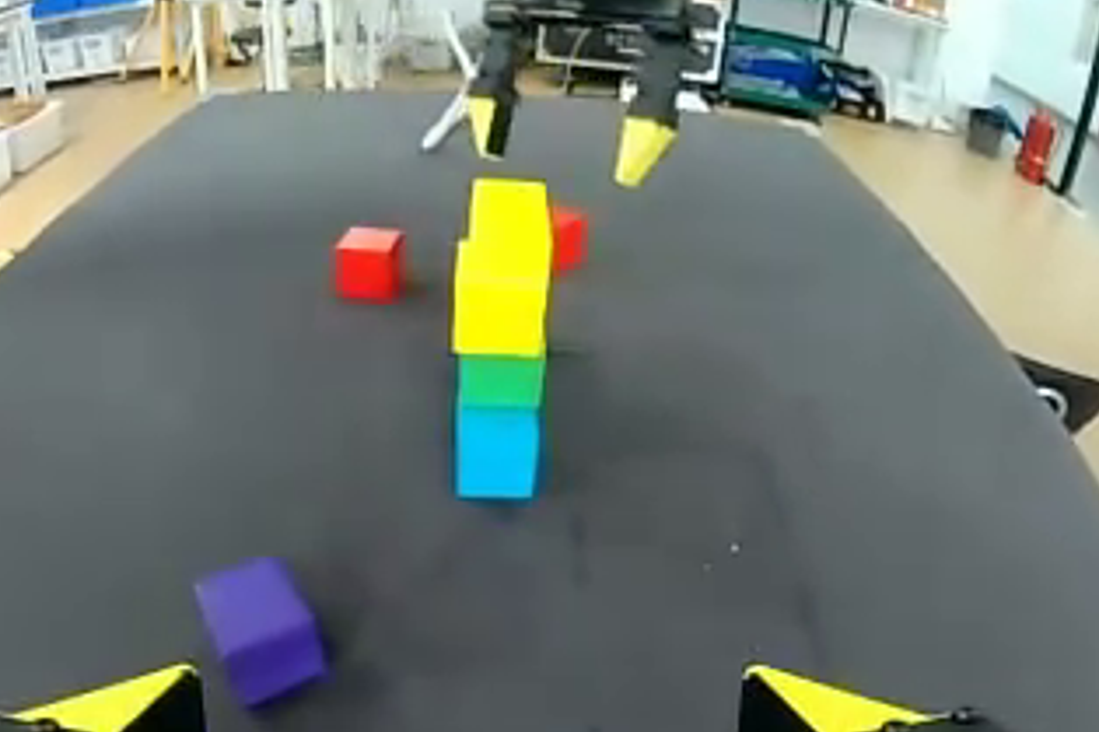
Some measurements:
The red cube at <372, 250> and the yellow cube at <495, 288>: which of them is farther from the lens?
A. the red cube
B. the yellow cube
A
Looking at this photo, what's the depth of the purple cube at <260, 628>?
A. 0.106 meters
B. 0.195 meters
B
Width across the yellow cube at <495, 288>, please.
A. 0.030 meters
B. 0.016 meters
C. 0.057 meters
A
